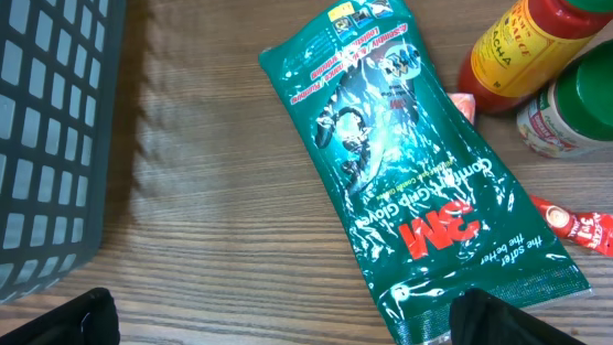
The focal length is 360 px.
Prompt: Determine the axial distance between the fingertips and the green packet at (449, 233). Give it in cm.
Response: about 15.5 cm

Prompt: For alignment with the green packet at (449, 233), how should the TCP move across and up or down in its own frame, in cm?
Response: 12.1 cm right, 8.3 cm down

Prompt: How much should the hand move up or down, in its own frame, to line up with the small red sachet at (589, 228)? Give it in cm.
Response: 8.7 cm down

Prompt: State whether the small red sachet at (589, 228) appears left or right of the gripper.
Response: right

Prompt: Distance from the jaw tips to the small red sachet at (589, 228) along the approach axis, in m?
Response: about 0.168 m

